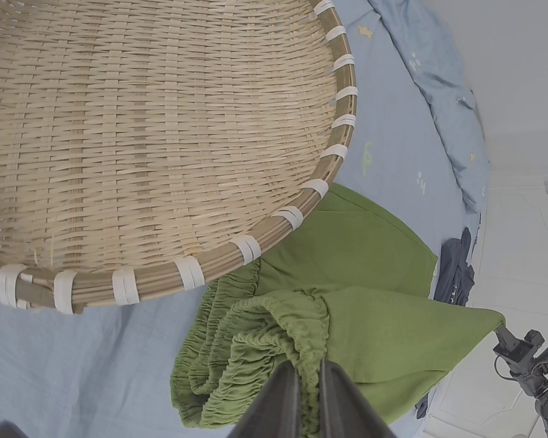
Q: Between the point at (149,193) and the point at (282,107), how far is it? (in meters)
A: 0.118 meters
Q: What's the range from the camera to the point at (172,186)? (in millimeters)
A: 145 millimeters
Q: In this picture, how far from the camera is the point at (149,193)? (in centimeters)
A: 13.7 centimeters
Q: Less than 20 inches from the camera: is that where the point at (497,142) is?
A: no
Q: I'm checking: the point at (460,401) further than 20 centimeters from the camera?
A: yes
